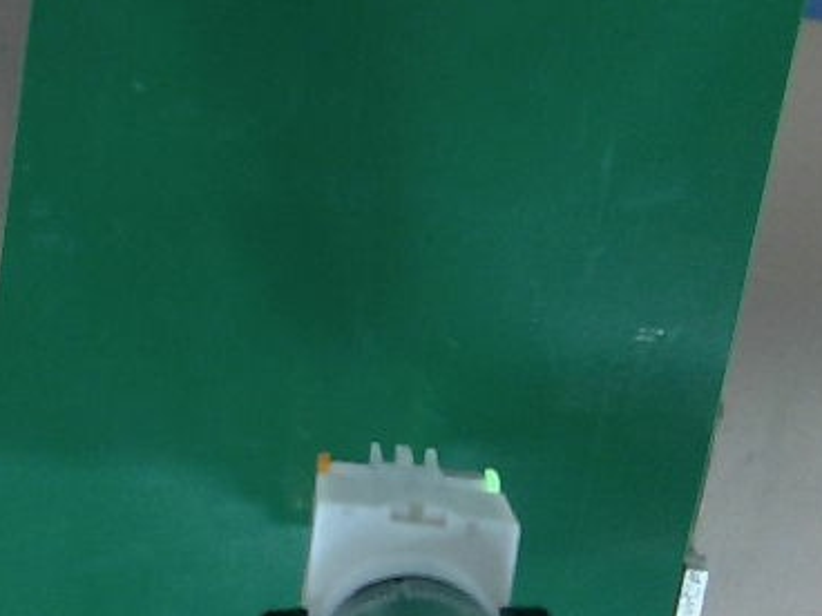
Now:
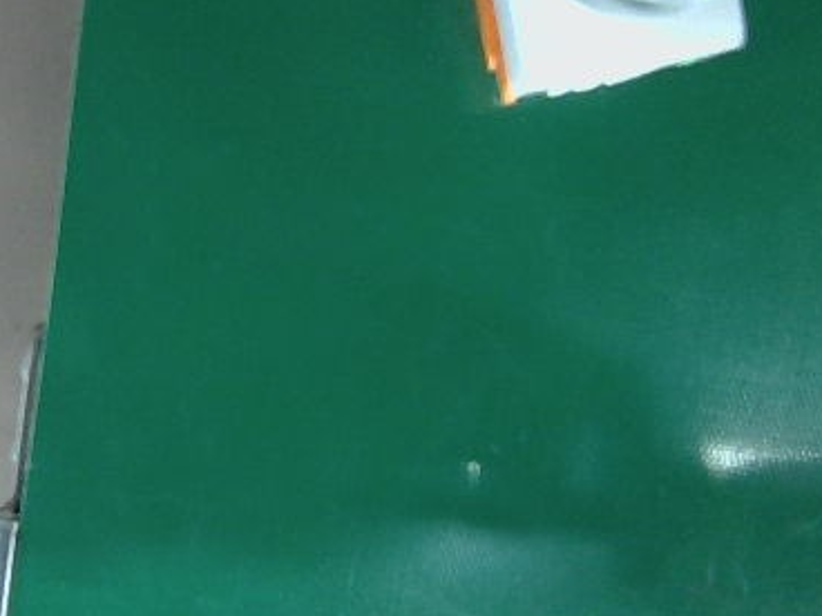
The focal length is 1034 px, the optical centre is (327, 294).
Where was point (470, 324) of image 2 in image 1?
[365, 280]
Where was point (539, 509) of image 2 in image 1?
[425, 437]
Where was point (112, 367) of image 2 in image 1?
[58, 317]
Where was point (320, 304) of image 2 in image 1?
[238, 263]
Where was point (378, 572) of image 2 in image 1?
[289, 493]
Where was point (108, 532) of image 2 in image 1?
[54, 462]
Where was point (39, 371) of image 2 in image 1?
out of view
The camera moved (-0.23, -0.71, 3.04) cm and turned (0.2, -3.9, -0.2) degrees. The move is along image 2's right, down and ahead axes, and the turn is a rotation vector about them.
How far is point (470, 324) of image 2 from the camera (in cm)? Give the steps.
Same point in image 1: (365, 280)
Lens distortion: small
Without the rotation = (365, 280) rotated by (-0.2, 3.9, 0.2) degrees = (436, 284)
Parallax in y = 284 - 324 = -40 px
Pixels from centre = 284 - 294 = -10 px
Depth = (focal length * move down - pixels from centre * move ahead) / parallax = (1034 * (-0.71) - (-10) * 3.04) / (-40) = (-734.14 - (-30.4)) / (-40) = -703.74 / (-40) = 17.6 cm
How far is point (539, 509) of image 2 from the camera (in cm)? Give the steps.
Same point in image 1: (425, 437)
Lens distortion: small
Without the rotation = (425, 437) rotated by (-0.2, 3.9, 0.2) degrees = (496, 442)
Parallax in y = 442 - 509 = -67 px
Pixels from centre = 442 - 294 = 148 px
Depth = (focal length * move down - pixels from centre * move ahead) / parallax = (1034 * (-0.71) - 148 * 3.04) / (-67) = (-734.14 - 449.92) / (-67) = -1184.06 / (-67) = 17.7 cm
